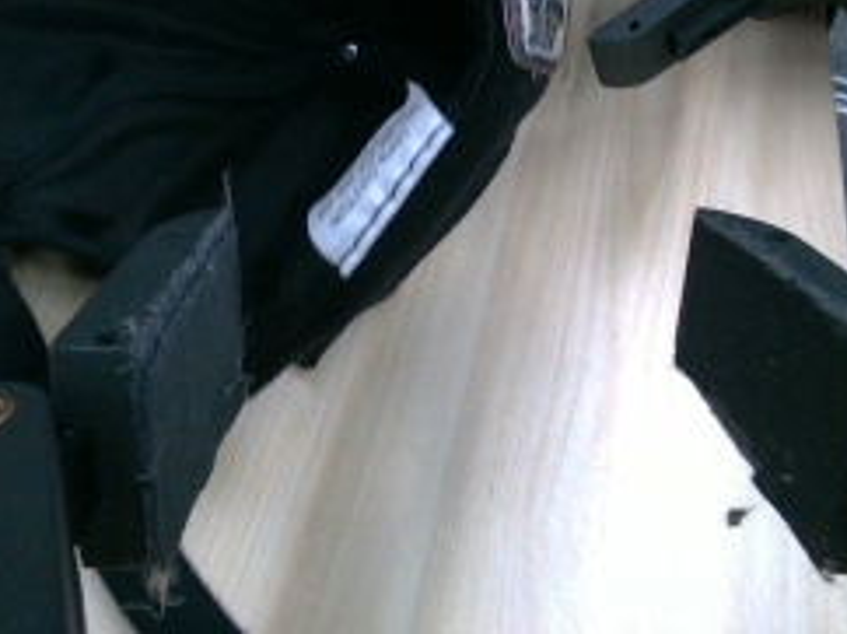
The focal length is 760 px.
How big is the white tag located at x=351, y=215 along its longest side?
approximately 2.9 cm
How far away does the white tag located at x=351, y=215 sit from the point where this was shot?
approximately 12.1 cm
